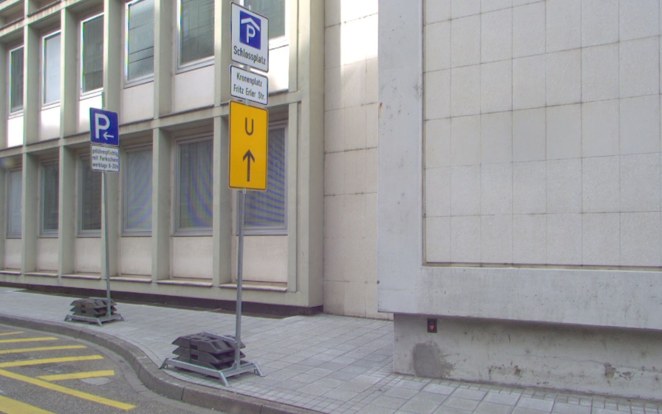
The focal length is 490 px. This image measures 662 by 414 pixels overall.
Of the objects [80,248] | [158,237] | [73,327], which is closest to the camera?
[73,327]

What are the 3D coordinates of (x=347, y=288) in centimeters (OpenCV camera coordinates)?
(30, 149, 920)

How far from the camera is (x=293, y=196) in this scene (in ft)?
30.6

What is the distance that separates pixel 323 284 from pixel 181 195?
4.33 m

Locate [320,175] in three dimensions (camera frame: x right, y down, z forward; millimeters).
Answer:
(-216, -579, 9479)

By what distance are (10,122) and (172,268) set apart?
29.0 ft

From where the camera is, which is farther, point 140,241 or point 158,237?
point 140,241

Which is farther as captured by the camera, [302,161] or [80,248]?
[80,248]

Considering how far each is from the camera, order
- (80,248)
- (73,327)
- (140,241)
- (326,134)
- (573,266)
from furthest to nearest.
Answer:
(80,248) > (140,241) > (326,134) > (73,327) > (573,266)

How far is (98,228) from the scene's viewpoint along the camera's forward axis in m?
14.0

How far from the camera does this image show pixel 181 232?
36.9ft

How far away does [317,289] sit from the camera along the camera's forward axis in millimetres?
9230

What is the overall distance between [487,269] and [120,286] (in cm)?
966

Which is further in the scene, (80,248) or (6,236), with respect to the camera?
(6,236)

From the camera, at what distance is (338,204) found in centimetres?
944

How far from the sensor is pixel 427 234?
5360 millimetres

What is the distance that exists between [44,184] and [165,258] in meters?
5.90

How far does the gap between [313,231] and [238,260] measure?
212cm

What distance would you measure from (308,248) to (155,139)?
16.1 feet

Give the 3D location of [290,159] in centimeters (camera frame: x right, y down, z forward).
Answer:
(-79, -86, 940)

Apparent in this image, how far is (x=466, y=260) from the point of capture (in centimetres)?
511

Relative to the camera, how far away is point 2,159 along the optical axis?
15372 millimetres

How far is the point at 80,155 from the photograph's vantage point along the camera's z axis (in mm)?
13470
